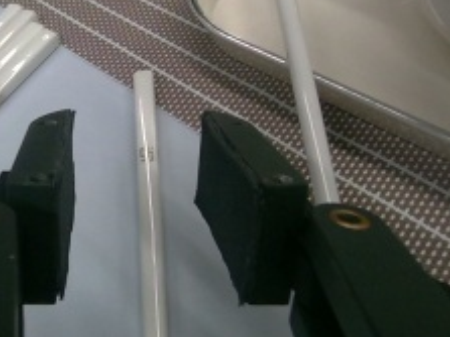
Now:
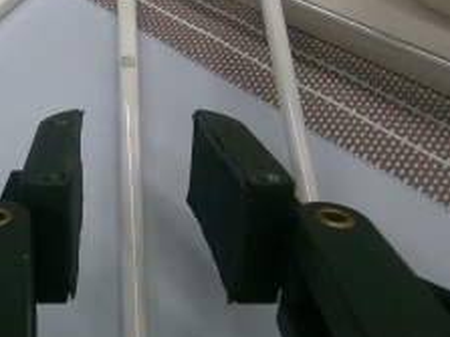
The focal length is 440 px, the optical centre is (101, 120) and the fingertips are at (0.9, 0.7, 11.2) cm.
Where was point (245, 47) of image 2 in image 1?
[276, 130]
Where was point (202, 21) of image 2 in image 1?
[227, 97]
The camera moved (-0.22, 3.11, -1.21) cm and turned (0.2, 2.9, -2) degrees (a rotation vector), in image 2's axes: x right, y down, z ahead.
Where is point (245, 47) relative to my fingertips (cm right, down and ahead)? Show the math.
Same point in image 1: (276, 130)
Lens distortion: small
With the camera's turn undone = (276, 130) rotated by (-0.2, -2.9, 2) degrees = (250, 137)
Parallax in y = 137 − 47 = 90 px
Pixels from centre = 137 − 120 = 17 px
Depth = (focal length × move down − pixels from centre × move ahead) ÷ parallax = (440 × 3.11 − 17 × (-1.21)) ÷ 90 = (1368.4 − (-20.57)) ÷ 90 = 1388.97 ÷ 90 = 15.4 cm
Right of the camera = (x − centre x) × depth ÷ focal length = (245 − 101) × 15.4 ÷ 440 = 5.0 cm
Down from the camera = (y − centre y) × depth ÷ focal length = (47 − 120) × 15.4 ÷ 440 = -2.6 cm
From the fingertips = (right, down, depth) − fingertips = (5.0, -2.6, 15.4) − (0.9, 0.7, 11.2) = (4.1, -3.3, 4.2) cm
Between the fingers? no
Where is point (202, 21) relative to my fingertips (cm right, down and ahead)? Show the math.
Same point in image 1: (227, 97)
Lens distortion: small
With the camera's turn undone = (227, 97) rotated by (-0.2, -2.9, 2) degrees = (204, 103)
Parallax in y = 103 − 21 = 82 px
Pixels from centre = 103 − 120 = -17 px
Depth = (focal length × move down − pixels from centre × move ahead) ÷ parallax = (440 × 3.11 − (-17) × (-1.21)) ÷ 82 = (1368.4 − 20.57) ÷ 82 = 1347.83 ÷ 82 = 16.4 cm
Right of the camera = (x − centre x) × depth ÷ focal length = (202 − 101) × 16.4 ÷ 440 = 3.8 cm
Down from the camera = (y − centre y) × depth ÷ focal length = (21 − 120) × 16.4 ÷ 440 = -3.7 cm
From the fingertips = (right, down, depth) − fingertips = (3.8, -3.7, 16.4) − (0.9, 0.7, 11.2) = (2.9, -4.4, 5.2) cm
Between the fingers? no
